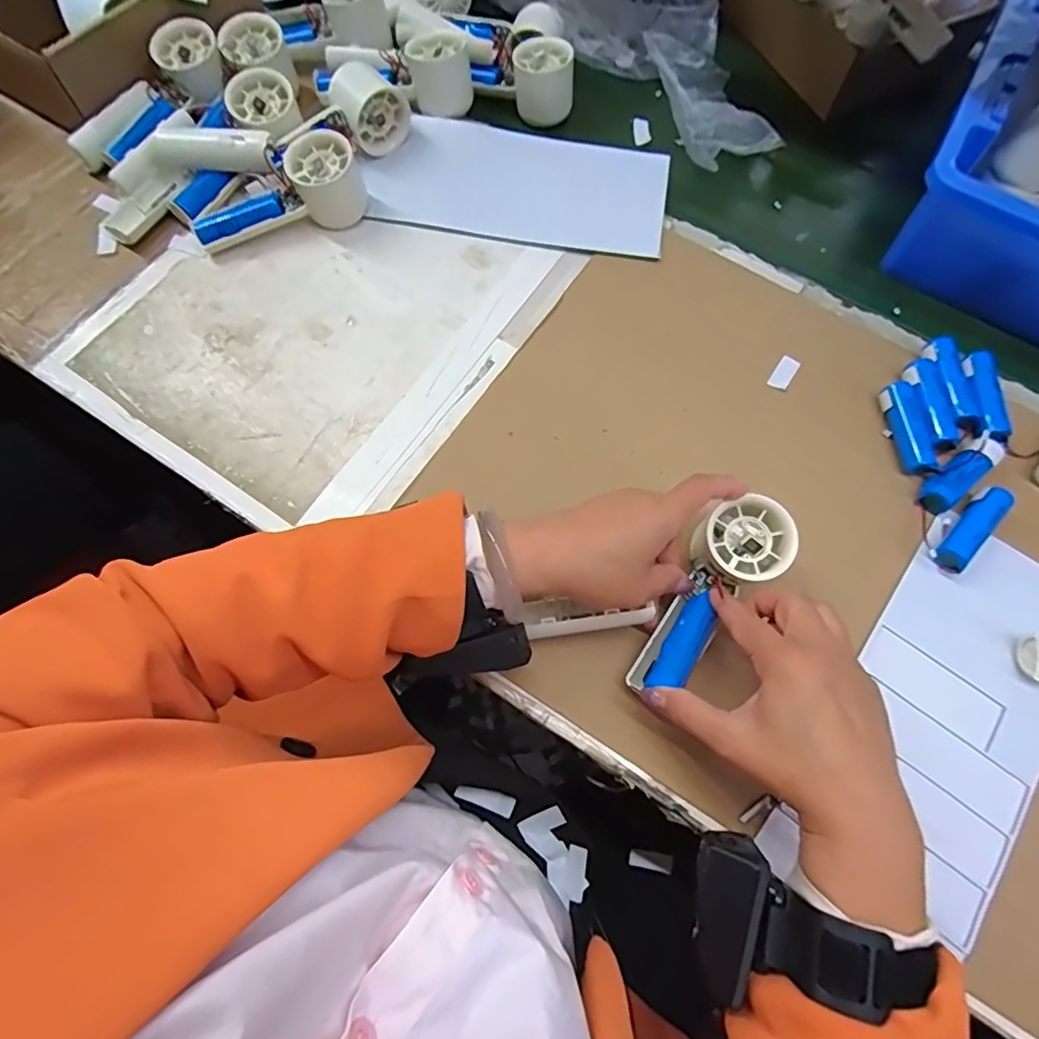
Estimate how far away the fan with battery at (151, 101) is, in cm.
52.9
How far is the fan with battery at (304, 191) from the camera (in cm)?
51.3
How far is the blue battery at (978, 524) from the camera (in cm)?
42.7
